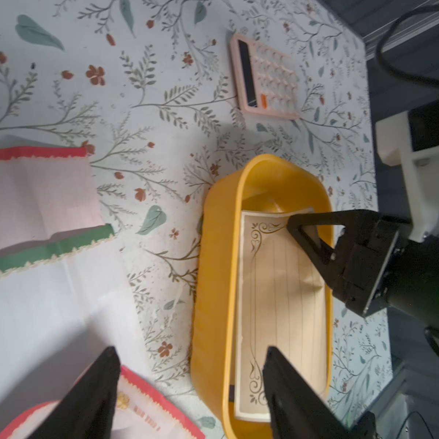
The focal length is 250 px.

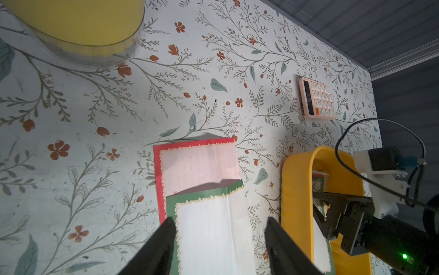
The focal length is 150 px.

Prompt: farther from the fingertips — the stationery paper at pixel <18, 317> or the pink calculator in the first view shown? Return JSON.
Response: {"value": "pink calculator"}

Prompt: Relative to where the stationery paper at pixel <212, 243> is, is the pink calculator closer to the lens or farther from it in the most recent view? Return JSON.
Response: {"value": "farther"}

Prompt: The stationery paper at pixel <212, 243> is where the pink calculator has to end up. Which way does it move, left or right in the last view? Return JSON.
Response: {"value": "left"}

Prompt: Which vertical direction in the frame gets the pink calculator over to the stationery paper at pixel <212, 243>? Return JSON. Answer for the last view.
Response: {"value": "down"}

